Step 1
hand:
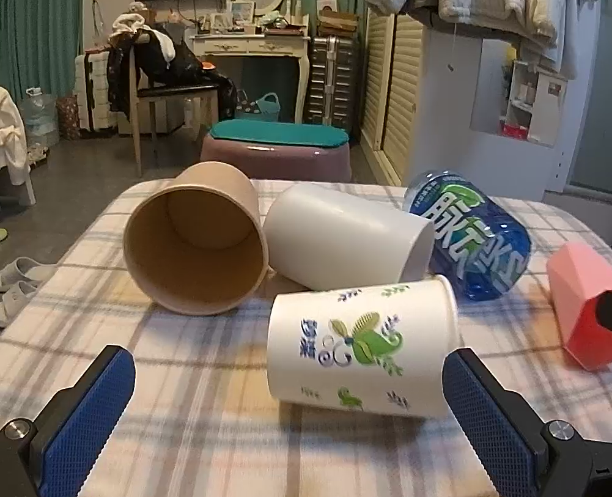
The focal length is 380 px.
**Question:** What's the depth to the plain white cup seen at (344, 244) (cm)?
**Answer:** Around 21.9 cm

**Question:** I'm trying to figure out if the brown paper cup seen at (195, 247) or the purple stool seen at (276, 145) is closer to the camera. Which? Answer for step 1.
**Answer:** The brown paper cup

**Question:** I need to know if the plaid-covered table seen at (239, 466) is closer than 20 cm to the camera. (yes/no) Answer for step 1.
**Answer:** Yes

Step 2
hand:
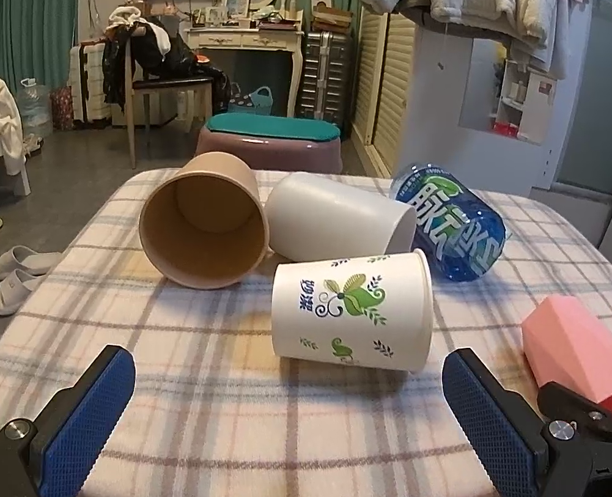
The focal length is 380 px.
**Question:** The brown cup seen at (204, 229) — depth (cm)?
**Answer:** Around 31.7 cm

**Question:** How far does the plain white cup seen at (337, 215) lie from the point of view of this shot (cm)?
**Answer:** Around 25.3 cm

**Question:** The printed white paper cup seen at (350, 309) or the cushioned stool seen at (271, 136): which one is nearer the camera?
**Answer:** The printed white paper cup

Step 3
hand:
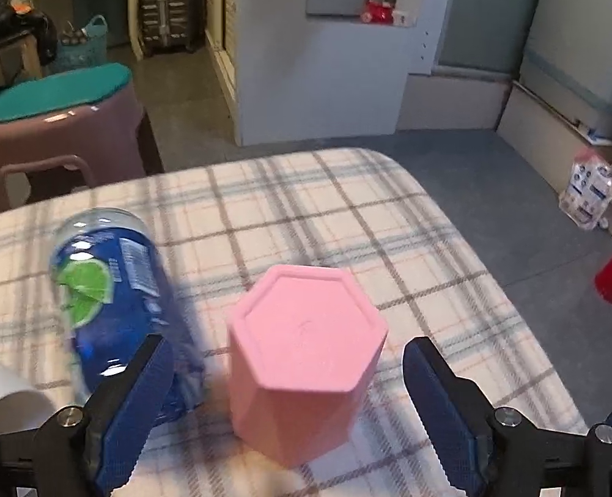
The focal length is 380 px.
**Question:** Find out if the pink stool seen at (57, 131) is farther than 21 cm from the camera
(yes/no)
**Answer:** Yes

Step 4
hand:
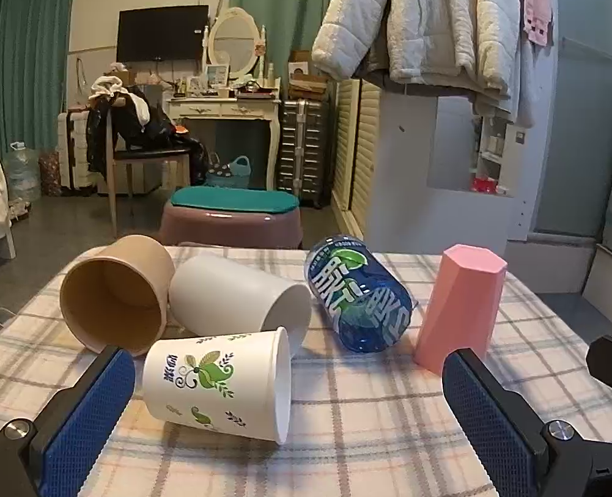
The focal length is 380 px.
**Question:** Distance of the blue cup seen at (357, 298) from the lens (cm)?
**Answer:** Around 28.2 cm

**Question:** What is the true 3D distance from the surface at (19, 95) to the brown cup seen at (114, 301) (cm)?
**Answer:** Around 357.0 cm

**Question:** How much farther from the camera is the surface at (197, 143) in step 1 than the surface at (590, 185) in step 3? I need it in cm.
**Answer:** 114.6 cm

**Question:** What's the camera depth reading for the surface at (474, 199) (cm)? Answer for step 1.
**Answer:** Around 26.8 cm

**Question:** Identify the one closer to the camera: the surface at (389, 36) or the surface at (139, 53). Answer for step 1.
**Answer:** The surface at (139, 53)

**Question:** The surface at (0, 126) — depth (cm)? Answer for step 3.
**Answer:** Around 46.7 cm

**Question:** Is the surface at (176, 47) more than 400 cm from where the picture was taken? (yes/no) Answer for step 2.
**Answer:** No

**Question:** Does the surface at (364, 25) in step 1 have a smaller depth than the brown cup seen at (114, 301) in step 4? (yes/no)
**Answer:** No

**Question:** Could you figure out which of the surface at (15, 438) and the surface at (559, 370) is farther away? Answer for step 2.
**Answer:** The surface at (559, 370)

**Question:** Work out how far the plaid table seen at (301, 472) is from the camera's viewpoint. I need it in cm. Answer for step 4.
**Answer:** Around 19.2 cm

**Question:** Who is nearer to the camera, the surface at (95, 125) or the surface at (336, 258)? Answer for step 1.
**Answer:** The surface at (336, 258)

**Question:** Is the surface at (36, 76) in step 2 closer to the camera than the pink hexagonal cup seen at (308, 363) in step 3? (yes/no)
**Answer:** No

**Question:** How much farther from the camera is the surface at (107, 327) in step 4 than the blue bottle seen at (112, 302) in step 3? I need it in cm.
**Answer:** 13.6 cm

